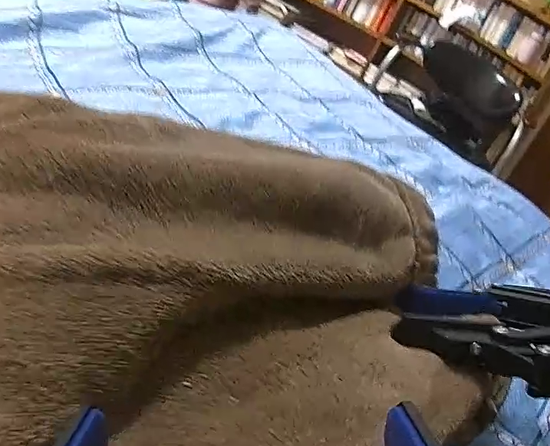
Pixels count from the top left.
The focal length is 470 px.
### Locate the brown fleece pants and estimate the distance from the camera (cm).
(114, 317), 13.4 centimeters

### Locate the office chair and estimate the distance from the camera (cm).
(467, 95), 173.4 centimeters

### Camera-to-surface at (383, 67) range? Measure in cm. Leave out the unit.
165.9

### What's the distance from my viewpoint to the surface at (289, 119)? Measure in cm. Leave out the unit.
60.6

